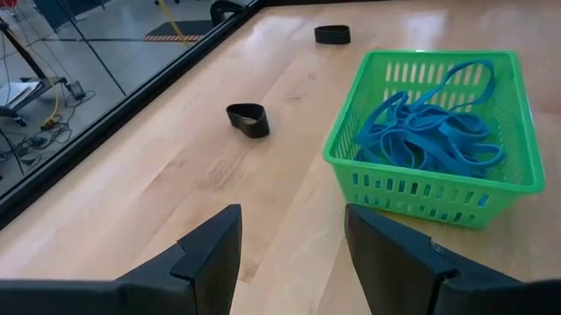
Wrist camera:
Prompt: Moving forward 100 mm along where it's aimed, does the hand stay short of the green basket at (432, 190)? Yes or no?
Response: no

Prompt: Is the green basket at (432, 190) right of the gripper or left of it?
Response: right

